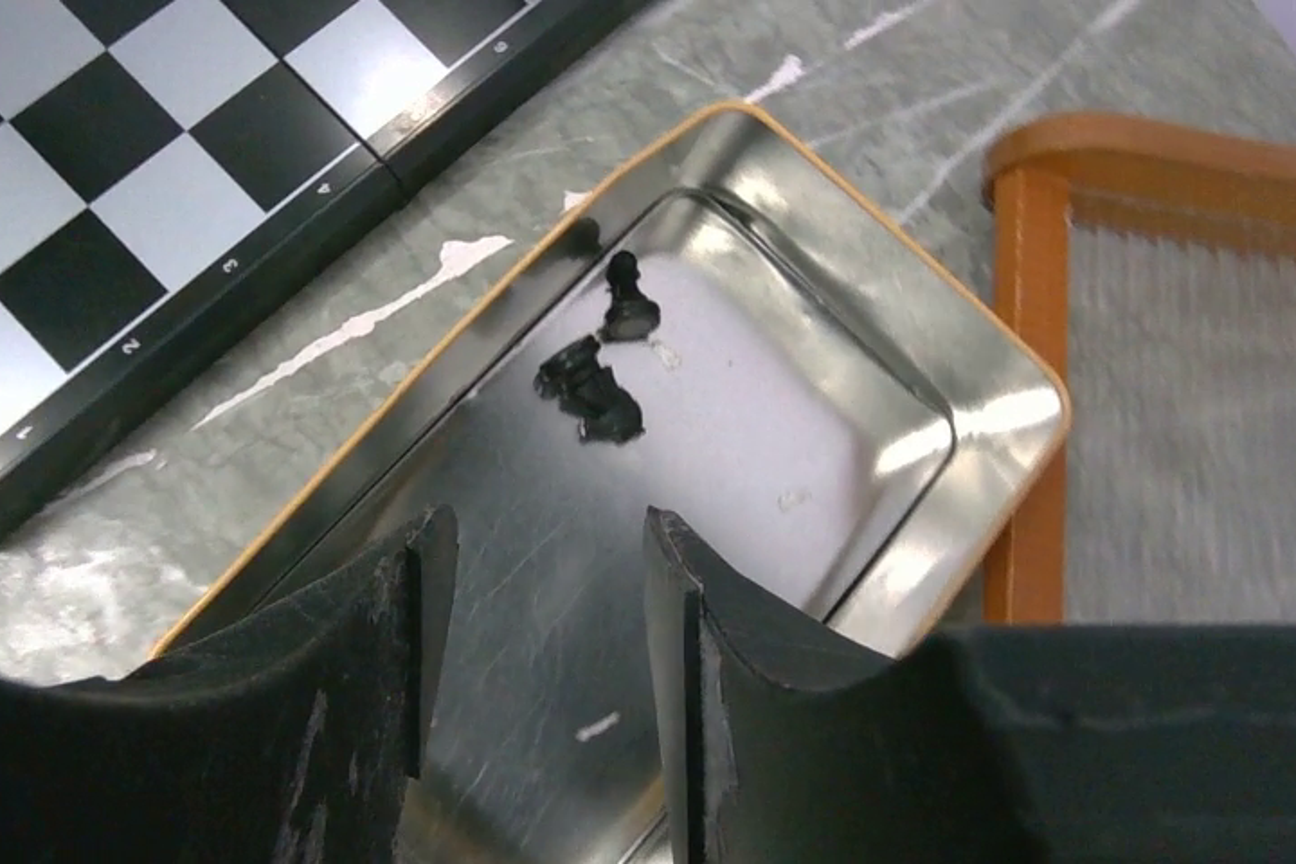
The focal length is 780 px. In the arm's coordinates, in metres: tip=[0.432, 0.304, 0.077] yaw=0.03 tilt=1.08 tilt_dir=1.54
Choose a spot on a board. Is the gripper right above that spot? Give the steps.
Board: at (94, 166)
Where the gripper would land: (530, 544)
Gap right in the picture ≈ -0.116 m
Gap up in the picture ≈ 0.095 m
Picture right, in the arm's axes = (cos(yaw), sin(yaw)) = (cos(0.03), sin(0.03)) = (1.000, 0.030)
Picture up, in the arm's axes = (-sin(yaw), cos(yaw)) = (-0.030, 1.000)
Move = gap right × picture right + gap up × picture up = -0.116 × (1.000, 0.030) + 0.095 × (-0.030, 1.000) = (-0.119, 0.092) m
New position = tip + move = (0.432, 0.304) + (-0.119, 0.092) = (0.313, 0.396) m
Length of the move = √((-0.119)² + 0.092²) = 0.150 m
Lined up (within 0.02 m)? 0.150 ≥ 0.02, so no
